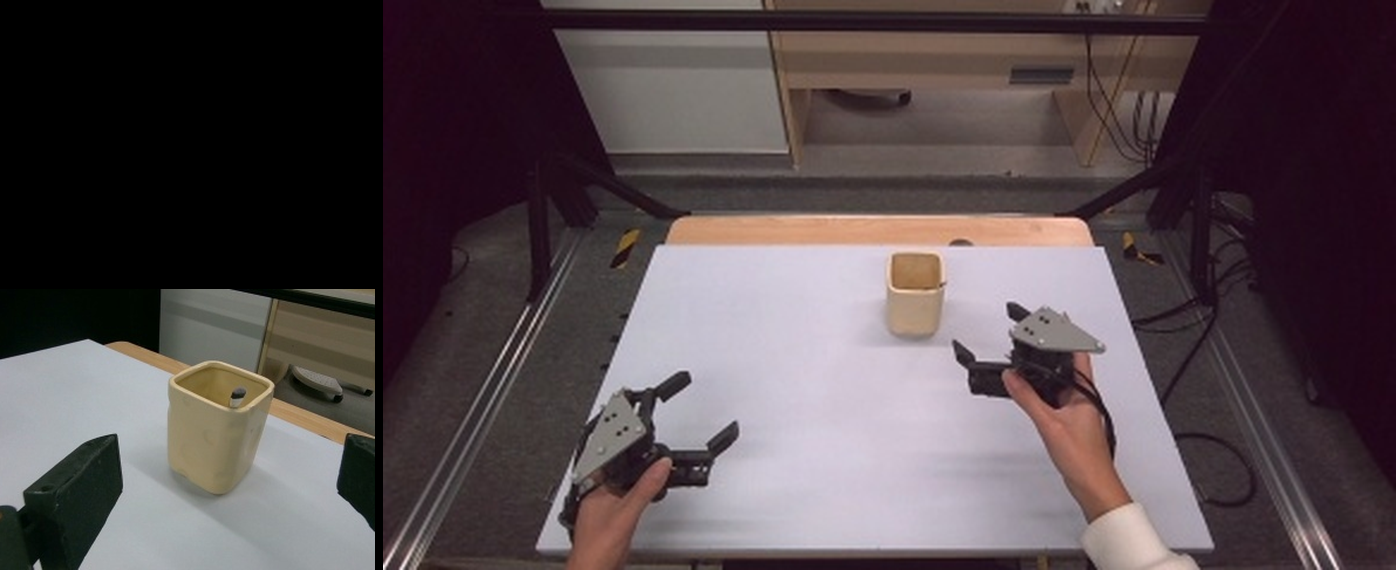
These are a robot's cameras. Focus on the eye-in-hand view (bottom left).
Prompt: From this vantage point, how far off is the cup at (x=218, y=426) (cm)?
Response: Estimated at 20.8cm.

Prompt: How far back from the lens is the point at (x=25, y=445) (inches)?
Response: Around 12.4in.

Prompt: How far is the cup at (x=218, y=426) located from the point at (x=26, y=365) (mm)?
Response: I'd say 439mm.

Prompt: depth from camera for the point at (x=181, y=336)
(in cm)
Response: Depth: 174.4cm.

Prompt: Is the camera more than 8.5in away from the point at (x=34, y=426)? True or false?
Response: True

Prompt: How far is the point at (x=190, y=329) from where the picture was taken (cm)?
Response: About 166.8cm from the camera.

